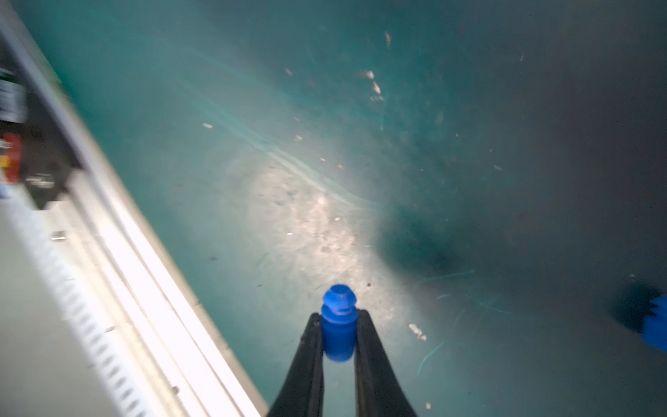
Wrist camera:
(1) i need the depth for the surface at [570, 307]
Solution: 118 mm
(2) Estimate how far from the lens the surface at [528, 24] is.
Solution: 116 mm
(3) Depth estimate for the surface at [440, 381], please.
Solution: 136 mm
(4) Depth reading at the surface at [331, 223]?
Solution: 148 mm
(5) Measure how far the surface at [570, 307] and the surface at [548, 315] are from each other.
Solution: 11 mm
